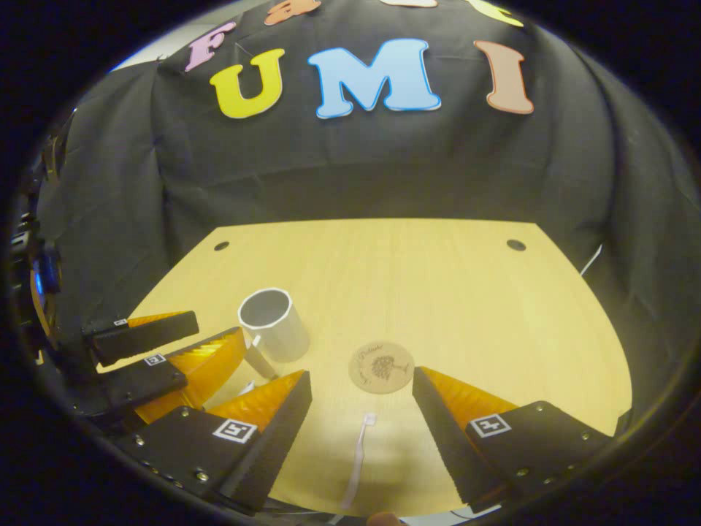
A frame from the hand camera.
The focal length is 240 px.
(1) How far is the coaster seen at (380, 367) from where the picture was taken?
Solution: Around 278 millimeters
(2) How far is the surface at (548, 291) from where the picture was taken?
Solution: Around 335 millimeters
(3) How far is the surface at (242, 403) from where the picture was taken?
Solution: Around 90 millimeters
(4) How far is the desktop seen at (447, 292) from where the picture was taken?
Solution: Around 392 millimeters
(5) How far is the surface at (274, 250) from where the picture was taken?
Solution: Around 600 millimeters
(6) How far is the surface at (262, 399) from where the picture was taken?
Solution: Around 96 millimeters
